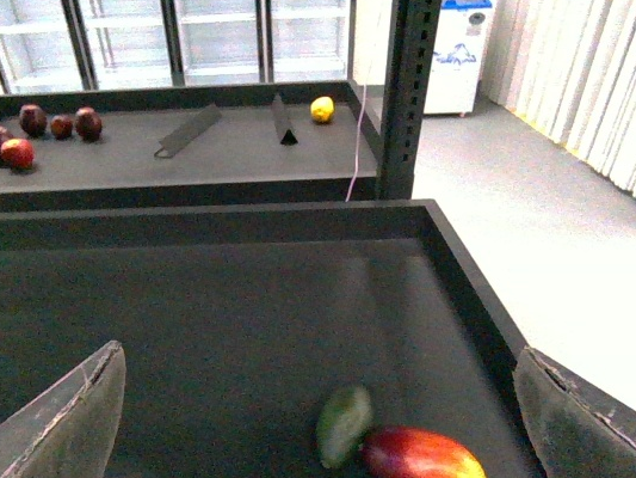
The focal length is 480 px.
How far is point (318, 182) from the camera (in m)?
0.957
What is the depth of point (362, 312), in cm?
73.0
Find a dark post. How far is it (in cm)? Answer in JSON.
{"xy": [412, 69], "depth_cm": 76.2}
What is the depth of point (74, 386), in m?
0.082
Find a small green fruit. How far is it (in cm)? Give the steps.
Position in the image: (344, 423)
Endpoints: (319, 460), (364, 388)
Apparent size = √((364 − 319)² + (460 − 388)²) = 85 px
Actual size ≈ 9.5 cm
Distance = focal length × actual size ÷ apparent size = 480 × 9.5 ÷ 85 = 53.6 cm
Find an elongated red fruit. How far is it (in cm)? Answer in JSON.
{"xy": [424, 465], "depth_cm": 45.9}
